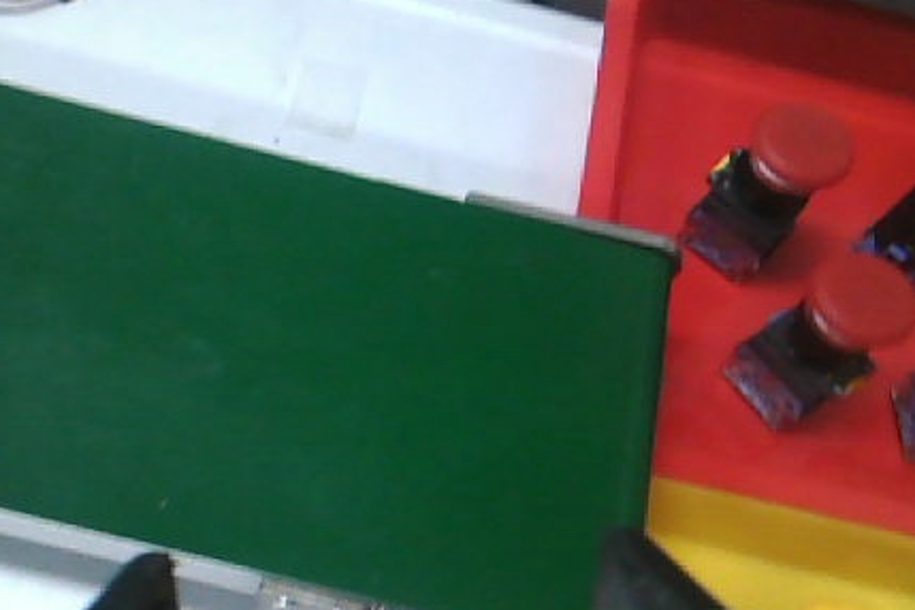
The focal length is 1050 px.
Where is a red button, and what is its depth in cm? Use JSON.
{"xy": [803, 146], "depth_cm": 38.7}
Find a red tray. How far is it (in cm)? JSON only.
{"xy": [709, 45], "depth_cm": 49.8}
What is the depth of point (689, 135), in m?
0.482
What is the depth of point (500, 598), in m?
0.308
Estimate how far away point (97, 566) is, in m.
0.368
